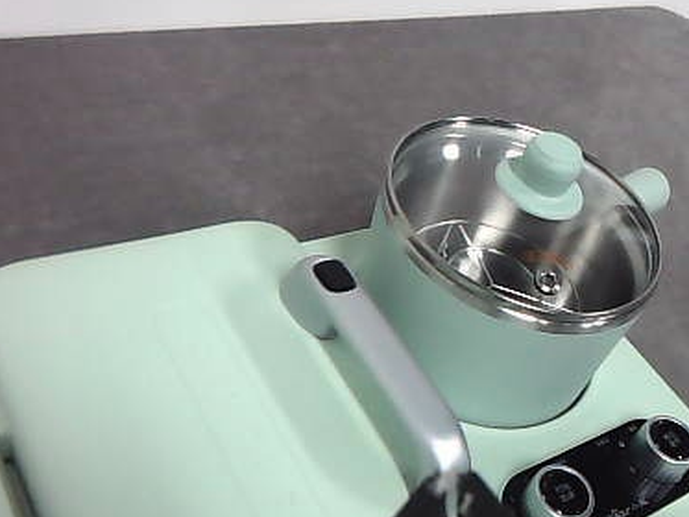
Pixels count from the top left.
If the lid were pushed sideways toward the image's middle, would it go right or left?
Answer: left
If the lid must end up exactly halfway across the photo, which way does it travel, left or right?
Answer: left
